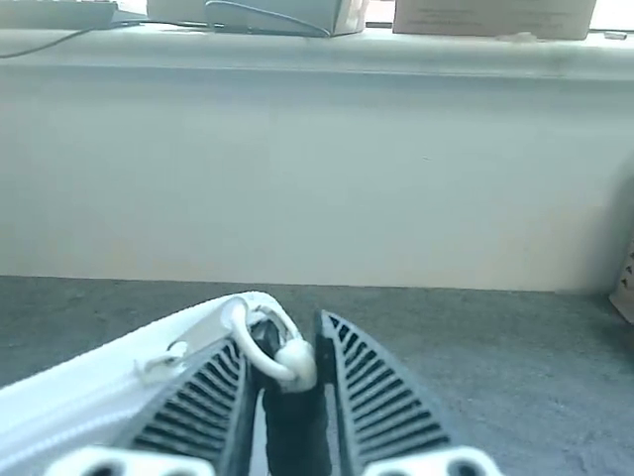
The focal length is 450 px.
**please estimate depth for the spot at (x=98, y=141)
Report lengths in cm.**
about 47.2 centimetres

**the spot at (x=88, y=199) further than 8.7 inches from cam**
yes

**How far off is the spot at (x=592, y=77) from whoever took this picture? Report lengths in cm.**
about 49.3 centimetres

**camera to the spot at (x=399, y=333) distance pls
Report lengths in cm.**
about 47.1 centimetres

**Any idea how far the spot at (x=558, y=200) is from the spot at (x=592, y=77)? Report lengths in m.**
about 0.141 metres

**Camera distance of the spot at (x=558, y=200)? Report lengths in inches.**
about 21.3 inches

